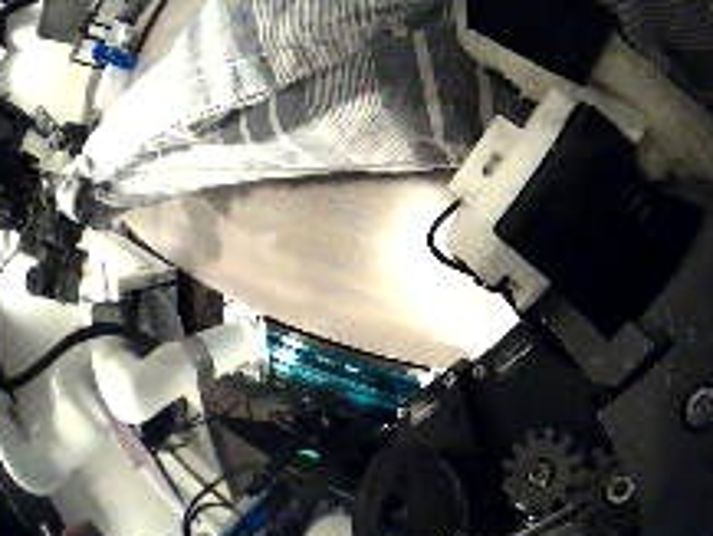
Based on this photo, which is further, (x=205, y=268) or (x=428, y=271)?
(x=205, y=268)

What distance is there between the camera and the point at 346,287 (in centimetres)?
31.5

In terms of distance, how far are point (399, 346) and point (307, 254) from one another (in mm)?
167

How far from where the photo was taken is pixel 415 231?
26.8 centimetres

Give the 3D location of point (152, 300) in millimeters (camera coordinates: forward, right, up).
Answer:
(1330, -1295, -251)

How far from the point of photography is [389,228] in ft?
0.917

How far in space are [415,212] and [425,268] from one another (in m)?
0.063

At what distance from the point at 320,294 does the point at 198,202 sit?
310 mm

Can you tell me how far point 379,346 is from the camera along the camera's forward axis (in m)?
0.312

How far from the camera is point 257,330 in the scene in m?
0.507

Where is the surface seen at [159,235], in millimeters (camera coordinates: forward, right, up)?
(510, -482, 63)

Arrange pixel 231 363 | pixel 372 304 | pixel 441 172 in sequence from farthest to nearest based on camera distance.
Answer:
pixel 231 363 → pixel 372 304 → pixel 441 172

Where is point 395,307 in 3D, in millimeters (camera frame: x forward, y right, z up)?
(293, 46, -47)

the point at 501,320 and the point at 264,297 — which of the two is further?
the point at 264,297

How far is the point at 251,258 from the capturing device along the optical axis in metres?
0.377

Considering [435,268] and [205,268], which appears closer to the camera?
[435,268]

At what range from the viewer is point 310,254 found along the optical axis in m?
0.329

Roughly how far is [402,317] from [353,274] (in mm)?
79

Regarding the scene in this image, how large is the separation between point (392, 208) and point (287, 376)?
0.426 m

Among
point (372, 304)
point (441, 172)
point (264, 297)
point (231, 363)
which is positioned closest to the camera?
point (441, 172)

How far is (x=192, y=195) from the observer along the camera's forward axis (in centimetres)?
42.7

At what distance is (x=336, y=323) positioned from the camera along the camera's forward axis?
1.087 feet

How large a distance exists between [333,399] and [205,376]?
0.244 metres
